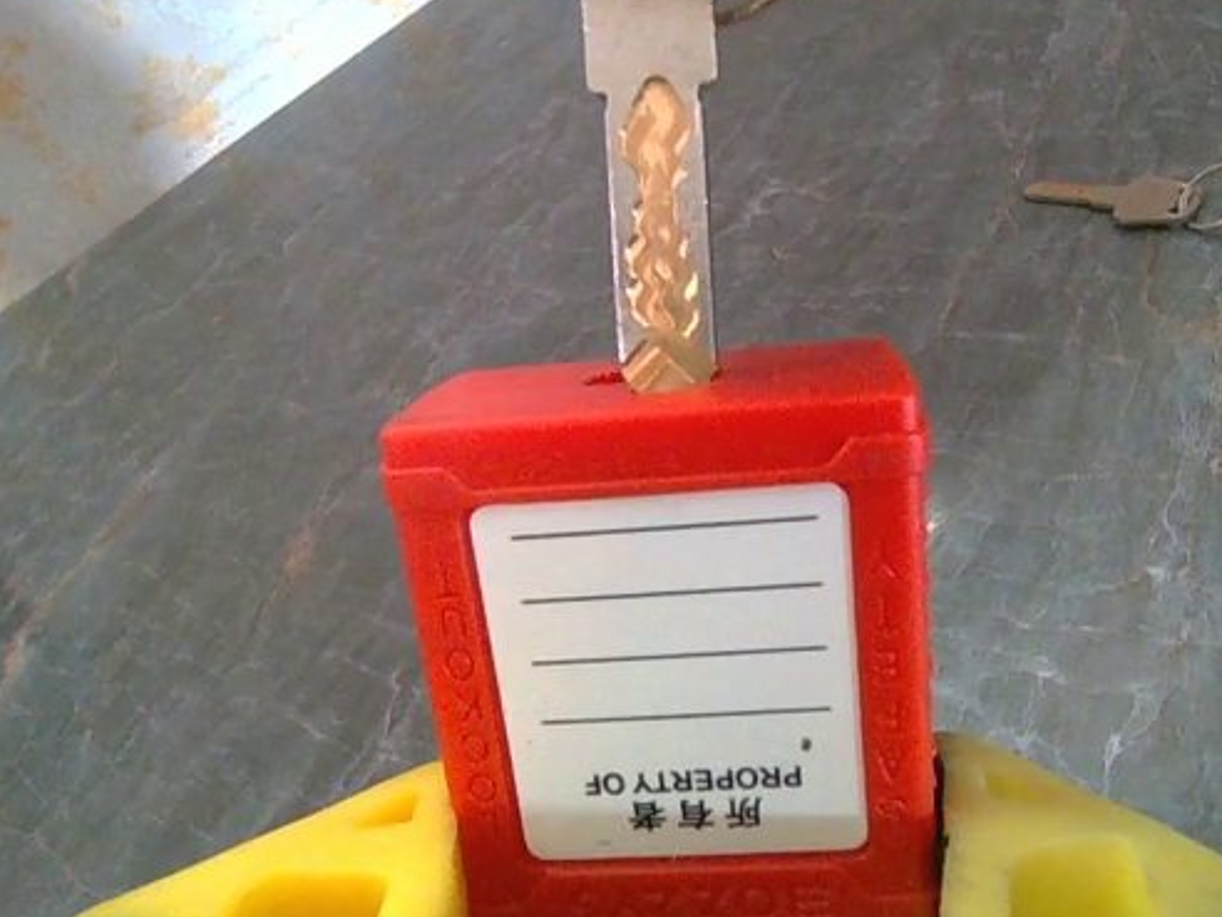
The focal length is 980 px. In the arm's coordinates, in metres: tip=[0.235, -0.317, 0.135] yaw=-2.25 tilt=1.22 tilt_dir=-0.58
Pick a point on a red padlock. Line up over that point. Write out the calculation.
Red padlock: at (661, 644)
Going straight down, the gripper lands at: (710, 806)
Offset right in the picture ~ 0.005 m, after correcting for the viewing angle (in raw pixels, the point is left of the landing spot)
Offset up in the picture ~ 0.000 m
Picture right, in the arm's axes = (cos(yaw), sin(yaw)) = (cos(-2.25), sin(-2.25)) = (-0.628, -0.778)
Picture up, in the arm's axes = (-sin(yaw), cos(yaw)) = (0.778, -0.628)
Move = offset right * picture right + offset up * picture up = 0.005 * (-0.628, -0.778) + 0.000 * (0.778, -0.628) = (-0.003, -0.004) m
Goal = tip + move = (0.235, -0.317) + (-0.003, -0.004) = (0.232, -0.321) m
Distance to move = sqrt((-0.003)**2 + (-0.004)**2) = 0.005 m
Already lined up (within 0.02 m)? 0.005 < 0.02, so yes
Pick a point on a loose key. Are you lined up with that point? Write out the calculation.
Loose key: at (1136, 202)
Going straight down, the gripper lands at: (710, 806)
Offset right in the picture ~ 0.103 m
Offset up in the picture ~ 0.218 m
Picture right, in the arm's axes = (cos(yaw), sin(yaw)) = (cos(-2.25), sin(-2.25)) = (-0.628, -0.778)
Picture up, in the arm's axes = (-sin(yaw), cos(yaw)) = (0.778, -0.628)
Move = offset right * picture right + offset up * picture up = 0.103 * (-0.628, -0.778) + 0.218 * (0.778, -0.628) = (0.105, -0.217) m
Goal = tip + move = (0.235, -0.317) + (0.105, -0.217) = (0.340, -0.534) m
Distance to move = sqrt(0.105**2 + (-0.217)**2) = 0.241 m
Lined up (within 0.02 m)? 0.241 >= 0.02, so no
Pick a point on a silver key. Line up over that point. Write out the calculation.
Silver key: at (661, 219)
Going straight down, the gripper lands at: (710, 806)
Offset right in the picture ~ 0.011 m, after correcting for the viewing angle (in raw pixels, the point is left of the landing spot)
Offset up in the picture ~ 0.024 m
Picture right, in the arm's axes = (cos(yaw), sin(yaw)) = (cos(-2.25), sin(-2.25)) = (-0.628, -0.778)
Picture up, in the arm's axes = (-sin(yaw), cos(yaw)) = (0.778, -0.628)
Move = offset right * picture right + offset up * picture up = 0.011 * (-0.628, -0.778) + 0.024 * (0.778, -0.628) = (0.012, -0.024) m
Goal = tip + move = (0.235, -0.317) + (0.012, -0.024) = (0.247, -0.341) m
Distance to move = sqrt(0.012**2 + (-0.024)**2) = 0.027 m
Already lined up (within 0.02 m)? 0.027 >= 0.02, so no
